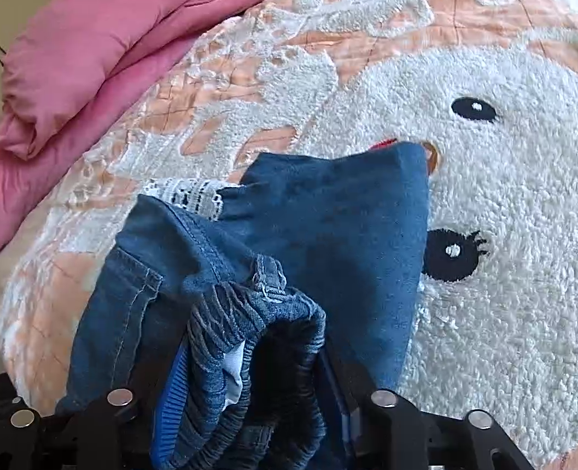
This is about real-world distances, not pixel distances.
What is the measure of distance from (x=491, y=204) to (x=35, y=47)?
66.8 centimetres

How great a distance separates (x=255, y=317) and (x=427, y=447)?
0.060 meters

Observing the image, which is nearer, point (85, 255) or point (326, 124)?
point (326, 124)

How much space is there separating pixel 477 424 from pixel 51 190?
74.3 centimetres

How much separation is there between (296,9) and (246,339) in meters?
0.506

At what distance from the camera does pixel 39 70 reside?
39.1cm

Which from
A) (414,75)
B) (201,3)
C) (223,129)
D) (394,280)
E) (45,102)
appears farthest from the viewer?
(201,3)

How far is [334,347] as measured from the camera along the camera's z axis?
10.2cm

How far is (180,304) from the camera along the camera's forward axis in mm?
124

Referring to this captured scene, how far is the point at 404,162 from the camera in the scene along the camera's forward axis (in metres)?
0.141

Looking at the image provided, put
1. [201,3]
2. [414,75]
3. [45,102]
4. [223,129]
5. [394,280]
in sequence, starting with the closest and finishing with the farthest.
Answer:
[394,280] < [414,75] < [223,129] < [45,102] < [201,3]

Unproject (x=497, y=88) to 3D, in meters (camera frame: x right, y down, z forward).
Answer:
(0.148, -0.102, 0.185)

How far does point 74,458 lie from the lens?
55mm

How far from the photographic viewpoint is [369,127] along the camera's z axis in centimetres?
21.3

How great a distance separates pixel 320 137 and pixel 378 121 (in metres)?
0.042

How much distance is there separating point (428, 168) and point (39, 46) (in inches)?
24.28

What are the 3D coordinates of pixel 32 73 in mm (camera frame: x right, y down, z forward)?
(-417, -281, 390)

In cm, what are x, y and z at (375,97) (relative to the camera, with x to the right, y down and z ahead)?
(6.6, -10.1, 22.8)

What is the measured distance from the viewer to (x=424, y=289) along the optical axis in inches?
5.30

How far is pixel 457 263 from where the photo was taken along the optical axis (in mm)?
134

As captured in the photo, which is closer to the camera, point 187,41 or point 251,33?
point 251,33

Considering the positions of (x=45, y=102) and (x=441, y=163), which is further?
(x=45, y=102)

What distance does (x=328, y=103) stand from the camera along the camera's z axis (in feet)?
0.812
